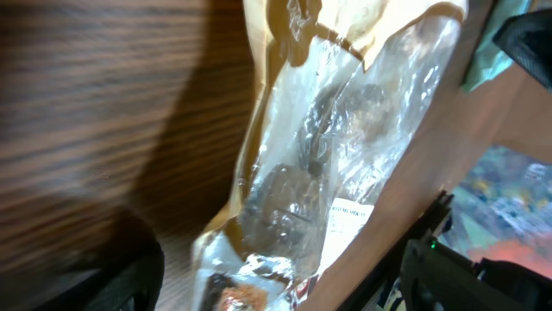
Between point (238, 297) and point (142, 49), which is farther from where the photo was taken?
point (238, 297)

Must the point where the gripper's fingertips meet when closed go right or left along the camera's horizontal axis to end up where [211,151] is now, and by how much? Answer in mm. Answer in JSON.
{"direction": "left", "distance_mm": 21}

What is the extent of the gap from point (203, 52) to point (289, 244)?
7.5 cm

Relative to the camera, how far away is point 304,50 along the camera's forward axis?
8.9 cm

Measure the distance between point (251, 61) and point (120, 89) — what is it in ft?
0.132

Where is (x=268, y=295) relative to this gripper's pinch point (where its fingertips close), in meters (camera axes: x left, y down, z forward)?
(0.002, 0.022, 0.017)

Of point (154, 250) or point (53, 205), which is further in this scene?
point (154, 250)

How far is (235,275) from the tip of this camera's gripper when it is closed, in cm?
1.9

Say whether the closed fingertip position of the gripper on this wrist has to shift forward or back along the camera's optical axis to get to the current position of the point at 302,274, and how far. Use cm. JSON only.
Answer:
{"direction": "forward", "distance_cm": 2.1}

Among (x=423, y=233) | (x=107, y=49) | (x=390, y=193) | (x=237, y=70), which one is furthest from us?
(x=423, y=233)

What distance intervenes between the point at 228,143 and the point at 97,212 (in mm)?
44

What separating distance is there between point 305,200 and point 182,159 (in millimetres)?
49

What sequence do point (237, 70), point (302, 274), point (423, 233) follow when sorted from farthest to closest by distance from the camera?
point (423, 233), point (302, 274), point (237, 70)

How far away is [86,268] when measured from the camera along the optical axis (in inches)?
3.15

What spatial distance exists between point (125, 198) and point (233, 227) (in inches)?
1.39

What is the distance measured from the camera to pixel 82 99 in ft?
0.204

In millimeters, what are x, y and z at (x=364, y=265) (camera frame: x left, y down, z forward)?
(-101, 125, 321)

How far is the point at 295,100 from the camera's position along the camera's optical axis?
9.4 centimetres

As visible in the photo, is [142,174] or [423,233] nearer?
[142,174]

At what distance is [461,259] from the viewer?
1.254 feet

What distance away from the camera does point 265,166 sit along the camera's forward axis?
97 millimetres

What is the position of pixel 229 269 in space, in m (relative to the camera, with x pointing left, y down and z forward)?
(0.017, 0.041, 0.102)

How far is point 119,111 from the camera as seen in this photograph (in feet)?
0.226

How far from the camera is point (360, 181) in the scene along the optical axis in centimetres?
13.0

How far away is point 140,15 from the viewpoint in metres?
0.063

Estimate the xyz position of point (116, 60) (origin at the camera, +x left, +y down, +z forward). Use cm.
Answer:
(3.7, -2.2, 6.4)

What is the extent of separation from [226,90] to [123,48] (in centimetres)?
3.1
